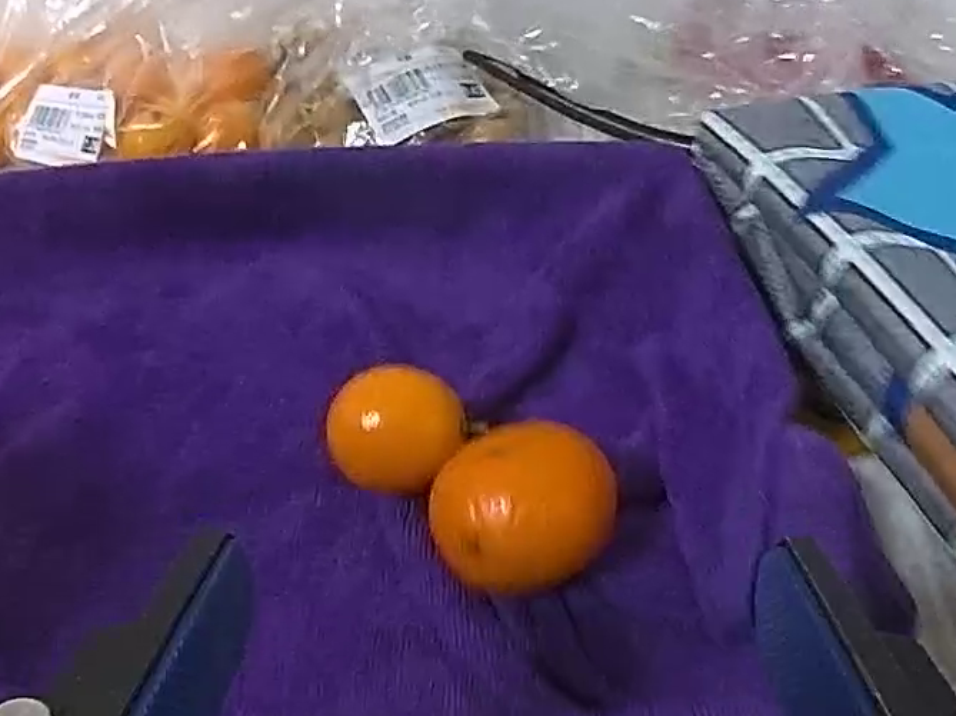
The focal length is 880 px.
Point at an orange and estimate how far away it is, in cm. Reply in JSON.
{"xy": [522, 505], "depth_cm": 18.1}
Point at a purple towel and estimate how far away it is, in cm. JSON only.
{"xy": [109, 356], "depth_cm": 26.0}
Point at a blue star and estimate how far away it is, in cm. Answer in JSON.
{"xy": [950, 169], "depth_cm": 26.7}
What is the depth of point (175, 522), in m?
0.212
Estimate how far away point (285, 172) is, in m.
0.290
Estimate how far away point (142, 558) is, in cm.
20.3
